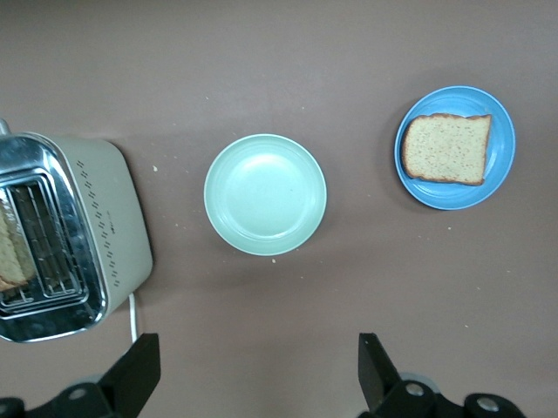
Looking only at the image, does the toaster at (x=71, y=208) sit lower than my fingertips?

No.

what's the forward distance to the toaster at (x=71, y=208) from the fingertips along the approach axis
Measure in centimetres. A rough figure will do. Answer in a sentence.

Along where the gripper points, the separation between its tips and the toaster at (x=71, y=208) is 23 centimetres.

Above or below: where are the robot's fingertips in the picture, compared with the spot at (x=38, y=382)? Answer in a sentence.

The robot's fingertips appear above the spot at (x=38, y=382) in the picture.

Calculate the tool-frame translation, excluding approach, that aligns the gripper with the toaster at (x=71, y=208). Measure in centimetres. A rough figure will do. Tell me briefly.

It's 23 centimetres left and 5 centimetres up.

